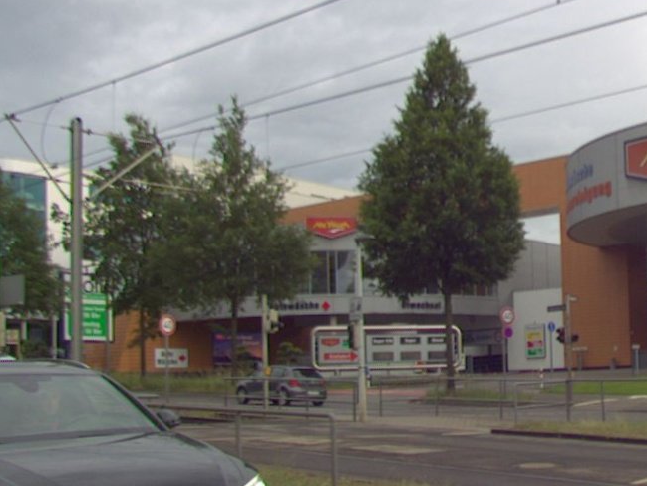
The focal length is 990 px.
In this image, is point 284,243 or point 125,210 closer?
point 284,243

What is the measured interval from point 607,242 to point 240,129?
31745 mm

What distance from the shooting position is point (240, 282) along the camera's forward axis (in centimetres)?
4855

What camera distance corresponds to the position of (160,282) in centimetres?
5853

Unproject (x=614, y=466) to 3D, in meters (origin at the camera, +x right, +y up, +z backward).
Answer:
(4.07, -3.06, -13.45)

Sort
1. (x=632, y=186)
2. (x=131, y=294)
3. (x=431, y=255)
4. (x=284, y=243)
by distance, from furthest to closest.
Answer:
(x=632, y=186) → (x=131, y=294) → (x=284, y=243) → (x=431, y=255)

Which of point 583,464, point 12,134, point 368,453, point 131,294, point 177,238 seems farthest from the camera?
point 131,294

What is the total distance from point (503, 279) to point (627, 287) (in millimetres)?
39962

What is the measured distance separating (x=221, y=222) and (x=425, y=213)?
14404 millimetres

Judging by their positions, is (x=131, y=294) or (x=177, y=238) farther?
(x=131, y=294)

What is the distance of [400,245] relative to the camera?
122 feet

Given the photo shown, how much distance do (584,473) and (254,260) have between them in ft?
122

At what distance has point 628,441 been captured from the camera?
1625cm

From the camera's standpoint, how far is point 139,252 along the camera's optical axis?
59.6 meters

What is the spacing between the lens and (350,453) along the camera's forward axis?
53.3 ft

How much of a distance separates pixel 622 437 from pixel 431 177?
22.3 meters

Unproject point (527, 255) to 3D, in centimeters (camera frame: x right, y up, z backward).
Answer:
(818, -43, -3953)

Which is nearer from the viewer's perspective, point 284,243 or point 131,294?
point 284,243

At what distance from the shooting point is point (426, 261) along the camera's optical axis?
3832cm

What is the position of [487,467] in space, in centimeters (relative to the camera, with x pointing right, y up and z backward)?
(235, -315, -1412)

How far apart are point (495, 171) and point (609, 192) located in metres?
25.3

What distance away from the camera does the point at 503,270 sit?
1535 inches

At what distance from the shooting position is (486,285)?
38.8m
